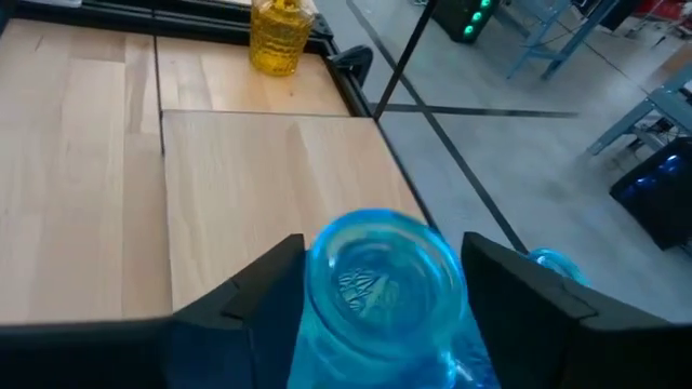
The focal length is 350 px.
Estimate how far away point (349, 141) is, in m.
0.33
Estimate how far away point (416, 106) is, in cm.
213.2
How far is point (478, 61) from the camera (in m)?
2.88
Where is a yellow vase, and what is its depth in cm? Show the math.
Location: (282, 17)
Edges: (251, 36), (307, 38)
Span in pixels = √((307 − 251)² + (38 − 36)²) = 56 px
True span ≈ 6.5 cm
Depth = focal length × true span ÷ span in pixels = 350 × 6.5 ÷ 56 = 40.6 cm
